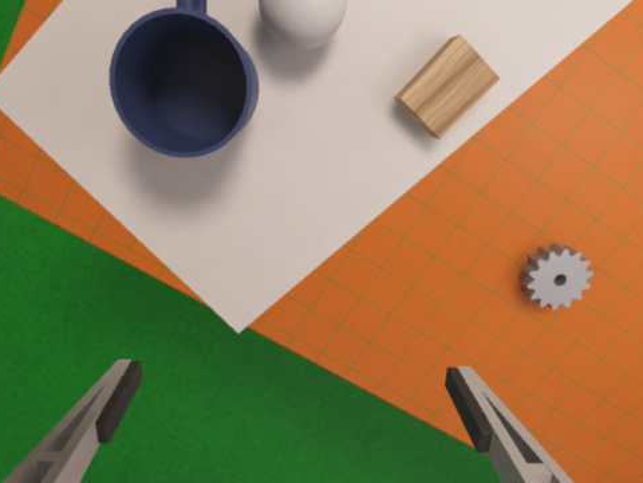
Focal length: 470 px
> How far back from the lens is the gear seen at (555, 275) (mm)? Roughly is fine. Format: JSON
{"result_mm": 386}
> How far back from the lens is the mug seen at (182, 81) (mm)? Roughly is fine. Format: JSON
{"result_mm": 329}
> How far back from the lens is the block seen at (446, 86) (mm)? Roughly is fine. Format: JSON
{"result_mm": 330}
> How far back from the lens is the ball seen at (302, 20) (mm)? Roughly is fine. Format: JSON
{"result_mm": 280}
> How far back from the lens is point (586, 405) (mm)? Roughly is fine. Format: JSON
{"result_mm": 448}
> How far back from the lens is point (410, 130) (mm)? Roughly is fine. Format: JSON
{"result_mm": 358}
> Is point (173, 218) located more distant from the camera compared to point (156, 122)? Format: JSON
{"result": true}
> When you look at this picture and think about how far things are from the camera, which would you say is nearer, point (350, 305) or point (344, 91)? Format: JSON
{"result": "point (344, 91)"}
